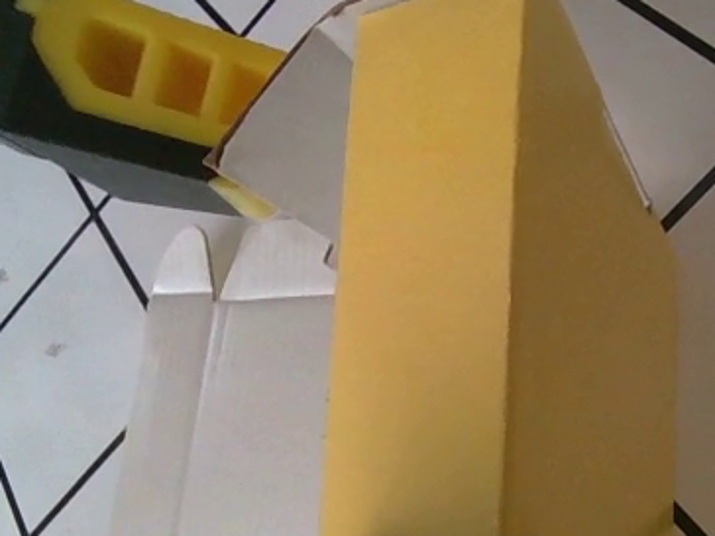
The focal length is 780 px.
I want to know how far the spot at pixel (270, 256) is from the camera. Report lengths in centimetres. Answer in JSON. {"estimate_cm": 29.4}
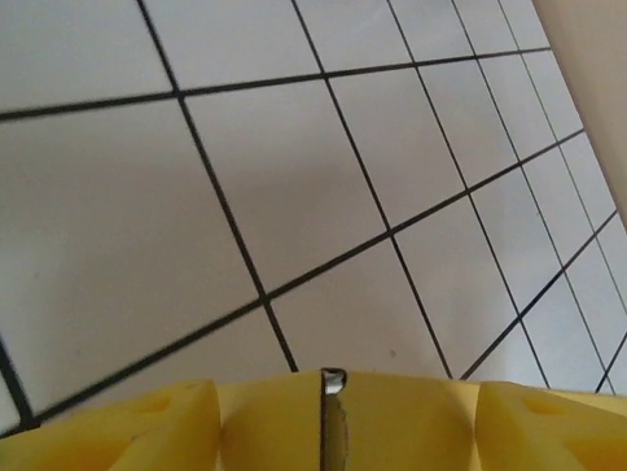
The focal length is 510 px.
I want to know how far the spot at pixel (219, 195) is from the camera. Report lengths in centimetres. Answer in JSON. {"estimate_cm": 23.3}
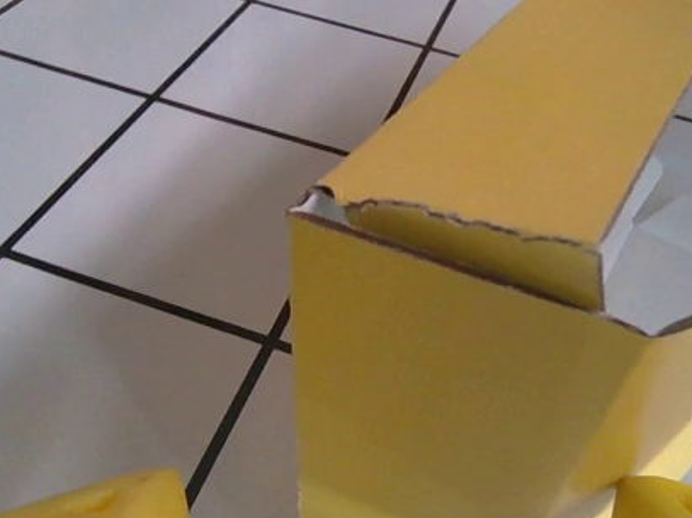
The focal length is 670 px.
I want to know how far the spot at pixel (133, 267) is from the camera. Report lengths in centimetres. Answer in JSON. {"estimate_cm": 23.7}
